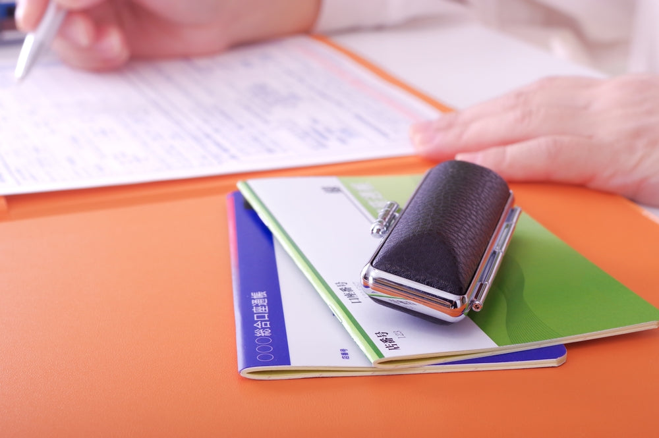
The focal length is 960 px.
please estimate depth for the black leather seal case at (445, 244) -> 26.7 cm
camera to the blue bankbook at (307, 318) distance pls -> 28.0 cm
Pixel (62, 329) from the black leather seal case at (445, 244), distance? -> 11.2 cm
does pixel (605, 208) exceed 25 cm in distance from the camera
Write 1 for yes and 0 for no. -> 1
